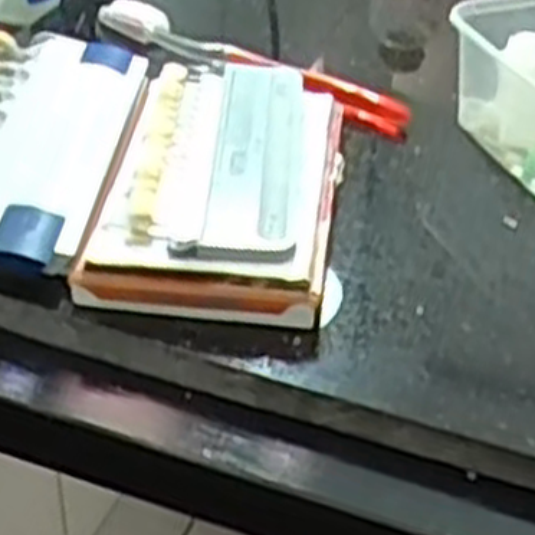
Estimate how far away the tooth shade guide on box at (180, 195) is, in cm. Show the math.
Edge pixels: (69, 285), (340, 285)
Actual size ≈ 11.8 cm
Size in pixels = 340 - 69 = 271 px
Focal length ≈ 1110 px
Distance from the camera = focal length · actual size / size in pixels = 1110 · 11.8 / 271 = 48.3 cm
